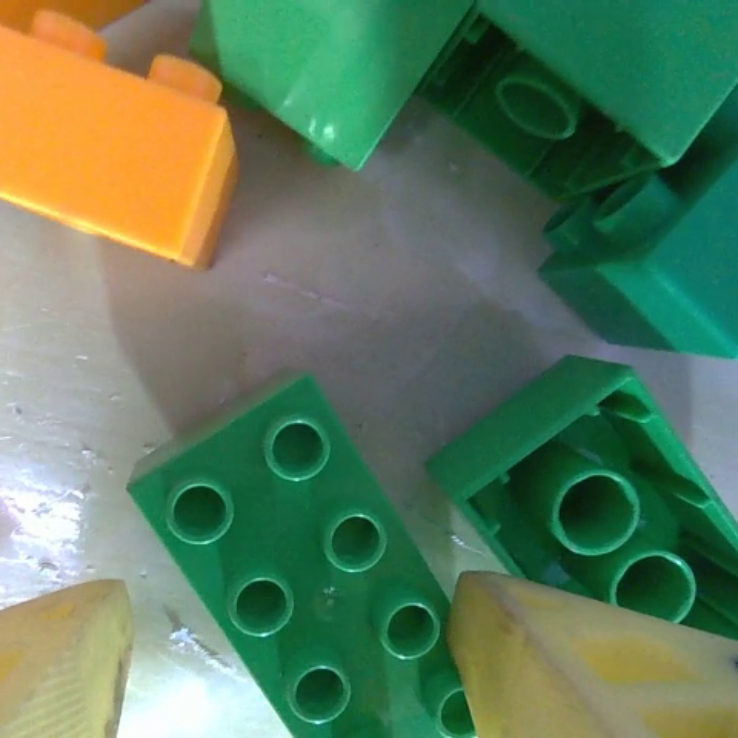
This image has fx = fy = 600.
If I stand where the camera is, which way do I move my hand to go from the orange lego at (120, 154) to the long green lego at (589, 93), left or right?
right
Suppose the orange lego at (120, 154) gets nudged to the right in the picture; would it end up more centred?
yes
